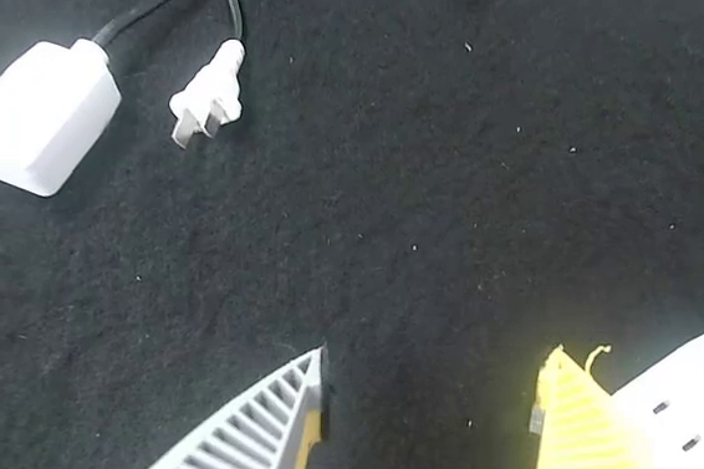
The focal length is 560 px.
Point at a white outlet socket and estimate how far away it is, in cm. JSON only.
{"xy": [50, 112], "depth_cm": 18.5}
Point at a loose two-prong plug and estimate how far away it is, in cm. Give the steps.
Position in the image: (202, 107)
Edges: (193, 77), (236, 118)
Apparent size = √((236 − 193)² + (118 − 77)²) = 59 px
Real size ≈ 2.2 cm
Distance = focal length × real size / apparent size = 560 × 2.2 / 59 = 20.9 cm
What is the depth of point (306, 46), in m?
0.24
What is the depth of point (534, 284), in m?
0.20
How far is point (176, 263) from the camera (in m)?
0.19
